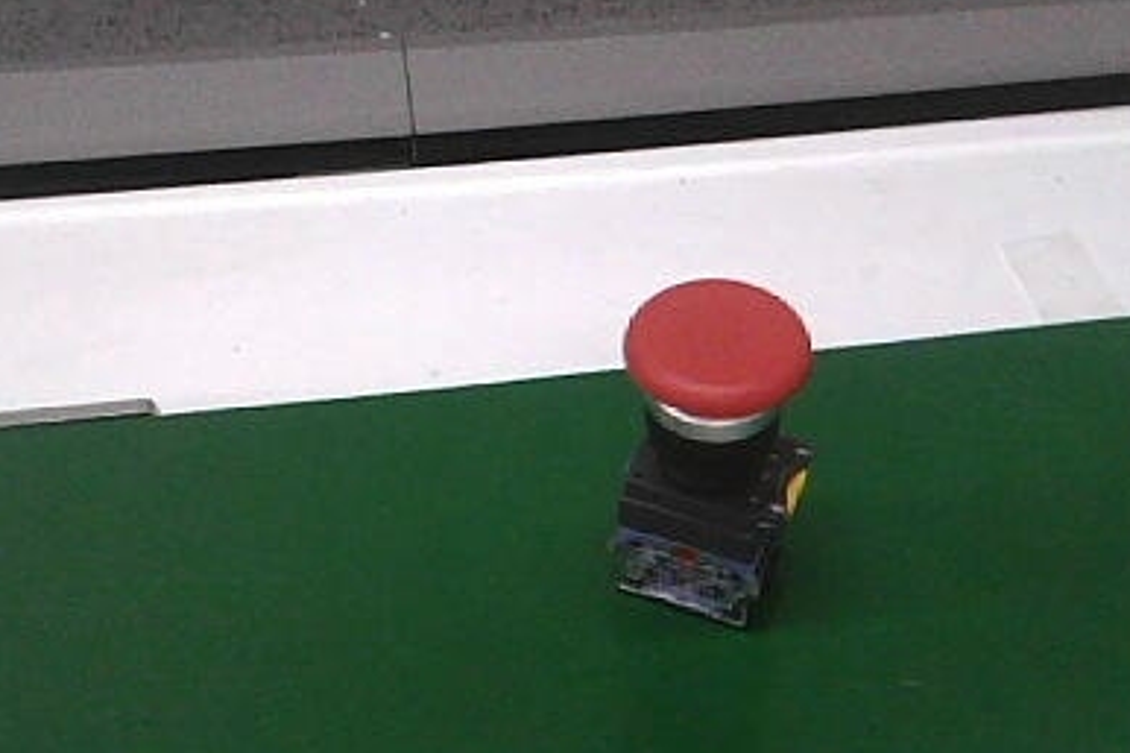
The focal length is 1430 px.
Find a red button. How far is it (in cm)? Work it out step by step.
Location: (715, 347)
Opposite edges: (625, 348), (809, 348)
Span in the image = 809 - 625 = 184 px
Physical span ≈ 3.7 cm
Depth = focal length × physical span / span in the image = 1430 × 3.7 / 184 = 28.8 cm
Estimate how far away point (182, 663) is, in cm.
33.0
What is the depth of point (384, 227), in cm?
53.6
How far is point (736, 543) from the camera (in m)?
0.310
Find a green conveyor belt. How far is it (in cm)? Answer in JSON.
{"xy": [203, 669], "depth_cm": 32.9}
